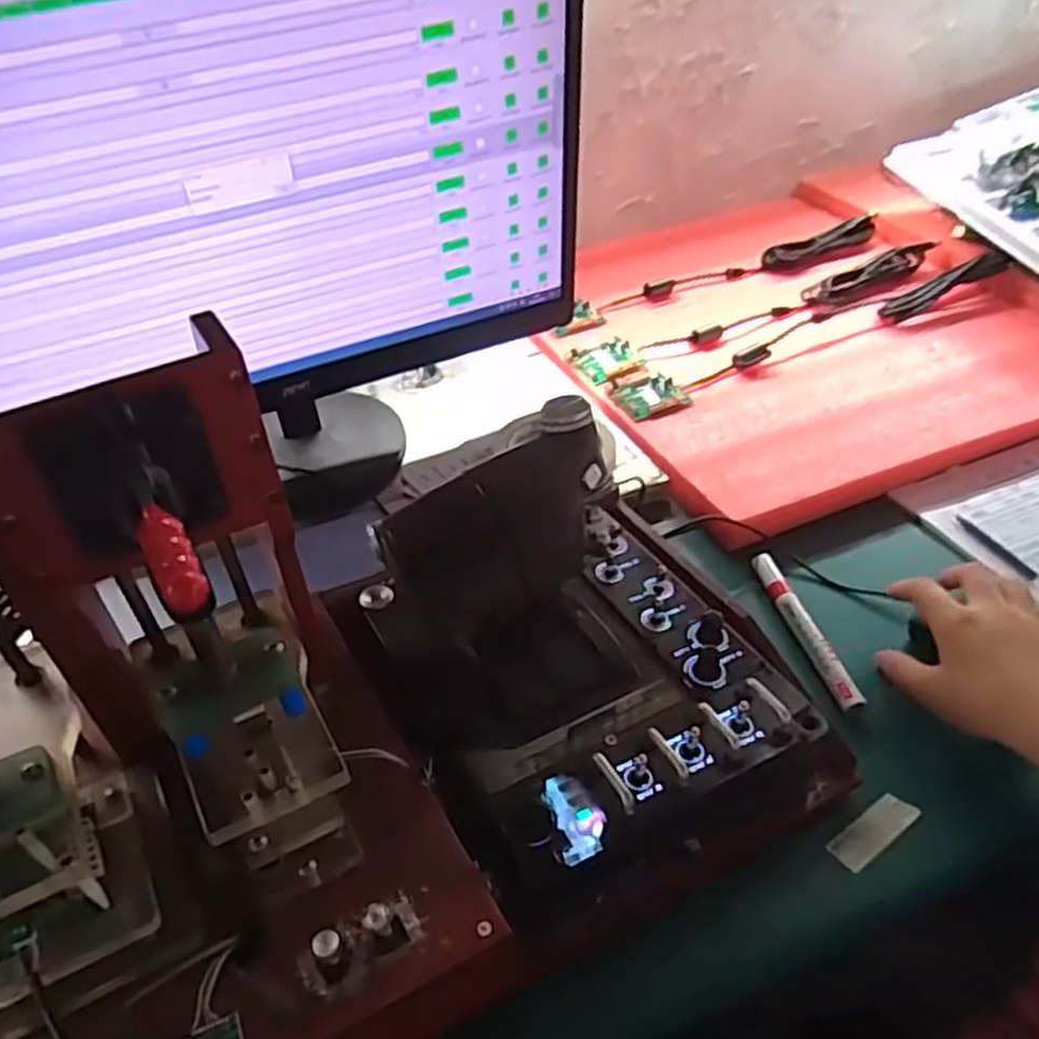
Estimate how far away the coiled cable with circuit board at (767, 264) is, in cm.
83.9
